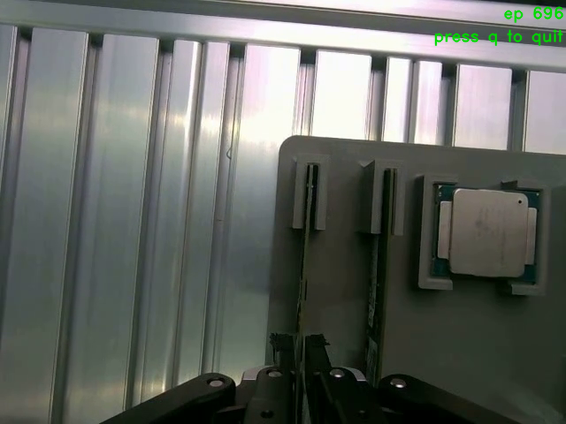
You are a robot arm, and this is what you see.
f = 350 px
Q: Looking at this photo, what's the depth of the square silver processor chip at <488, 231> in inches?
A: 6.7
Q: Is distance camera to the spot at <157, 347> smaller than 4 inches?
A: no
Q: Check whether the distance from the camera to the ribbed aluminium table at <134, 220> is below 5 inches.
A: no
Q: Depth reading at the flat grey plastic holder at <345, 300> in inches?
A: 7.2
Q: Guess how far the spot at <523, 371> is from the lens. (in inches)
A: 7.2
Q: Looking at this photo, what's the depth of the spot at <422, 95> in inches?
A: 7.6
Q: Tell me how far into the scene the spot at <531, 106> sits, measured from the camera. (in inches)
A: 7.6
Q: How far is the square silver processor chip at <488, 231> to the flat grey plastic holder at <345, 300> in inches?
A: 3.1
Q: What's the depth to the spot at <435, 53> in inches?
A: 7.7
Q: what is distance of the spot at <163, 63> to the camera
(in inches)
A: 7.7
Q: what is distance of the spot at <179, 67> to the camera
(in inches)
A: 7.6
